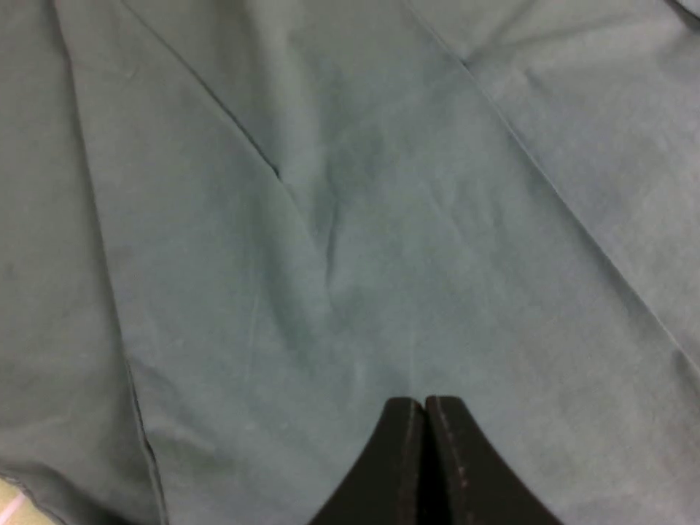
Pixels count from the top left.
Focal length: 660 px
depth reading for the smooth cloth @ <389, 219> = 28 centimetres
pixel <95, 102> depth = 29 centimetres
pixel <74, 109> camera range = 29 centimetres
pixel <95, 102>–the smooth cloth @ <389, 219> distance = 13 centimetres
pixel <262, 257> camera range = 27 centimetres
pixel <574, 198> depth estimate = 28 centimetres
